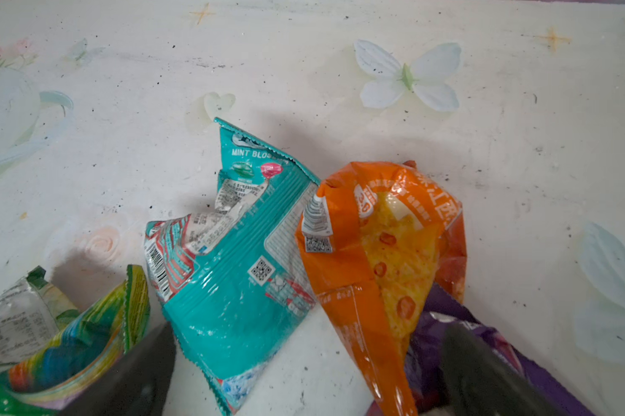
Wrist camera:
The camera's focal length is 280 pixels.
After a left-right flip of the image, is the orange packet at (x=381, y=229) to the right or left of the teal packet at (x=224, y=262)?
Left
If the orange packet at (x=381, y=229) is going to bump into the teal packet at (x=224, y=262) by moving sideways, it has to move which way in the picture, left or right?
Left
